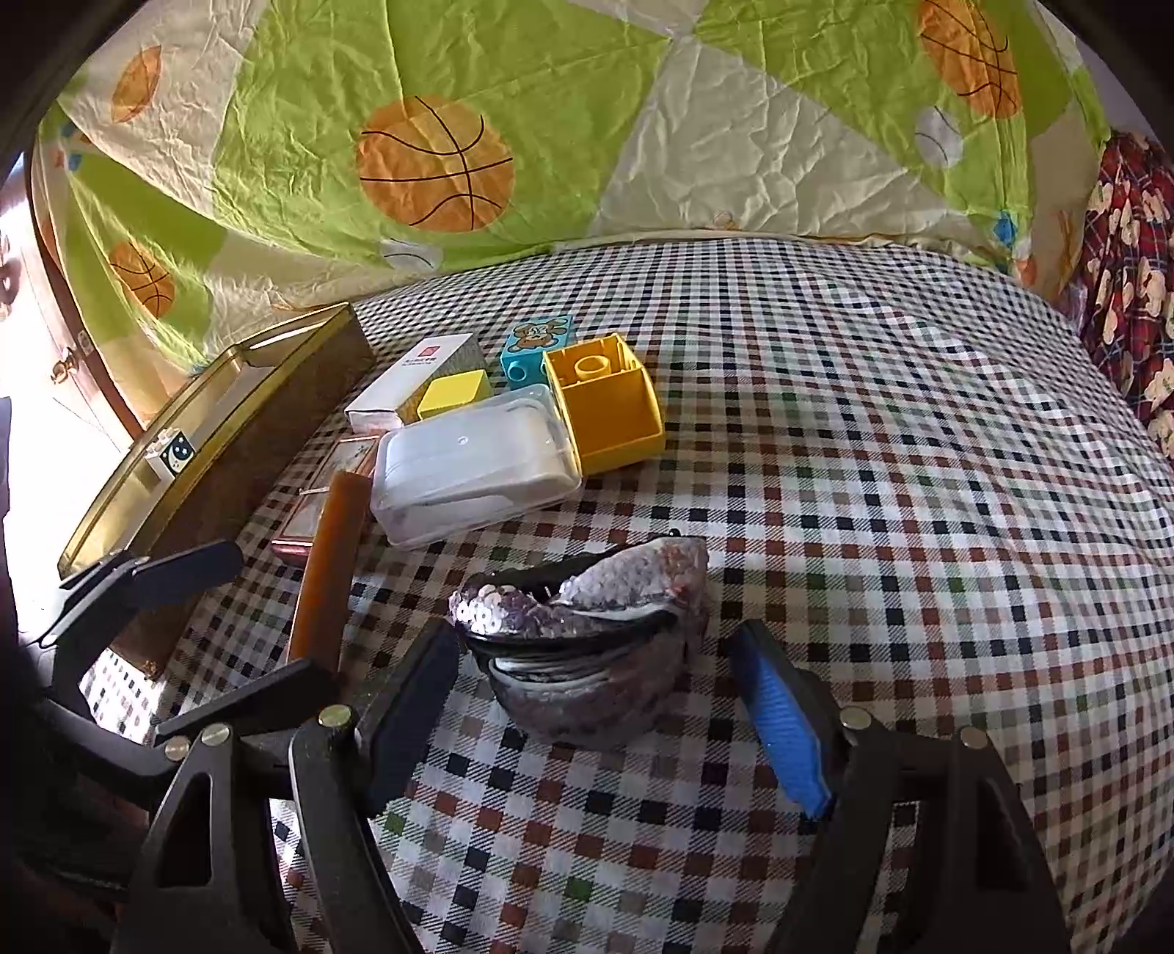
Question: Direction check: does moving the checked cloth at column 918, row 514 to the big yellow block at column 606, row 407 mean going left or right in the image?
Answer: Left

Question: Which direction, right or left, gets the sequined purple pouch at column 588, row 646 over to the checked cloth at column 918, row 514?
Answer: Right

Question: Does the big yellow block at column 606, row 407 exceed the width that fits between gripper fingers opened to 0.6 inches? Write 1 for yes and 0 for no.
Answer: 1

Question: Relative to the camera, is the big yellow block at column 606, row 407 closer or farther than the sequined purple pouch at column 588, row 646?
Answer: Farther

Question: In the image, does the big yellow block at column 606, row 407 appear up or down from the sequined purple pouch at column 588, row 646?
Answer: Up

